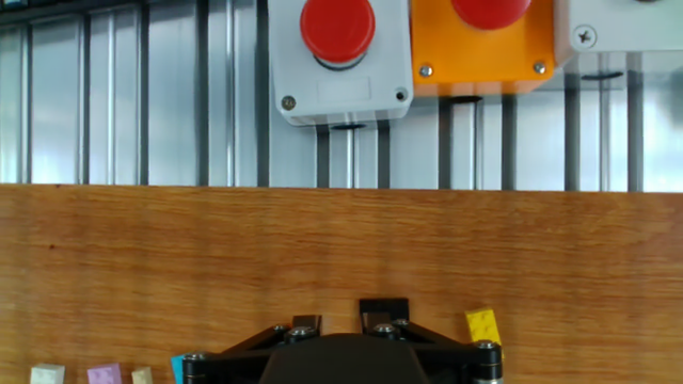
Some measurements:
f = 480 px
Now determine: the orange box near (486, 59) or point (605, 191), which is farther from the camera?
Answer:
point (605, 191)
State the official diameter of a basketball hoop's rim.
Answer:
A regulation basketball rim is 18 inches (about 46 cm) across on the inside.
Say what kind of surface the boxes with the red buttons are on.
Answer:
They are on a silvery metal surface with parallel grooves.
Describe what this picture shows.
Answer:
A black gripper hovers over a brown surface with a few small colored blocks, while boxes with red push buttons sit on a ridged metal surface beyond it.
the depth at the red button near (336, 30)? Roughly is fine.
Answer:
9 in
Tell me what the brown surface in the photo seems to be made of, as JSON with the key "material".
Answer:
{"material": "wood"}
